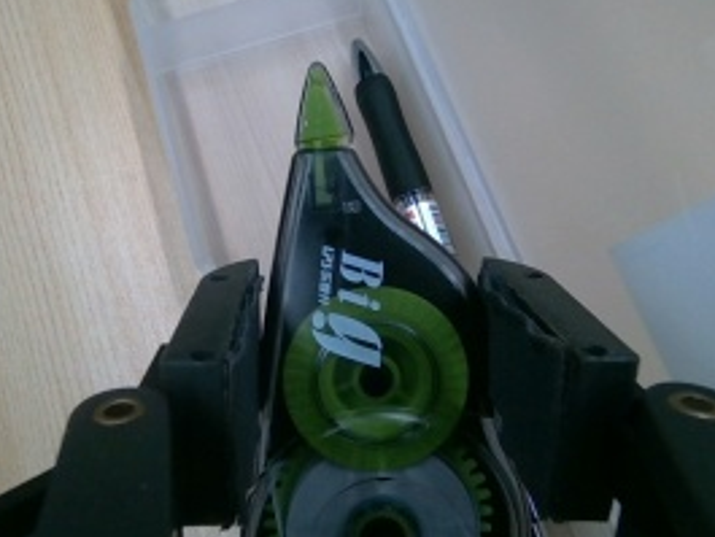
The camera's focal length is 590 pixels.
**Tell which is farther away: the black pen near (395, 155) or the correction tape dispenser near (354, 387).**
The black pen is further away.

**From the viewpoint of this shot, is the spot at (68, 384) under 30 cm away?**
Yes

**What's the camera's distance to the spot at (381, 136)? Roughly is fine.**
Roughly 17 cm from the viewpoint.

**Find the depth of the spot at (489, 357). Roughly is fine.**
The camera is 9 cm from the spot at (489, 357).

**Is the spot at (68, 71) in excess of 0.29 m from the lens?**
No

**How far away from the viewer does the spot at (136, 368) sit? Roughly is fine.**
It's 15 cm away.

